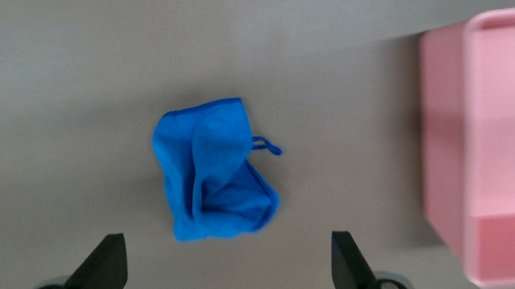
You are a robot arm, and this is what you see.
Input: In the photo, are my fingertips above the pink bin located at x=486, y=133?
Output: no
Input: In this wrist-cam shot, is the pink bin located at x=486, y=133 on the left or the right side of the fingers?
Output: right
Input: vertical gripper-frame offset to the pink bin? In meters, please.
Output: up: 0.011
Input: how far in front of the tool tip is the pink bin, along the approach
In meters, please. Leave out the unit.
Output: 0.222
